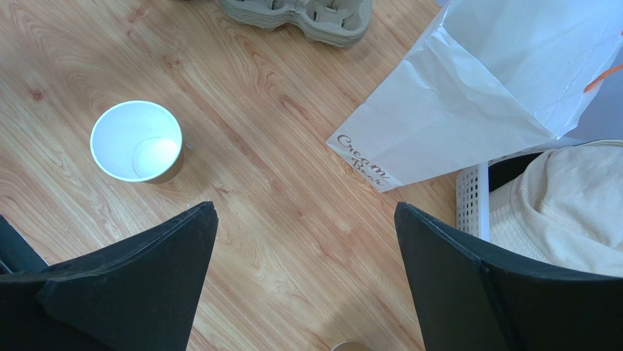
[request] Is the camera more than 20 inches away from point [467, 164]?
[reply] Nope.
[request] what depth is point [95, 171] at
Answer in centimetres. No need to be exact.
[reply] Point [95, 171] sits about 39 centimetres away.
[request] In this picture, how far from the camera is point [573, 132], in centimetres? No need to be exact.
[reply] Close to 54 centimetres.
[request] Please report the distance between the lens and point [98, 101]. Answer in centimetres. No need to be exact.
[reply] Maybe 41 centimetres.
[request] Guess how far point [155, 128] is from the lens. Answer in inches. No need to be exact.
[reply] Roughly 15 inches from the viewpoint.
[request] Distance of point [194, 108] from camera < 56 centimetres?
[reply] Yep.
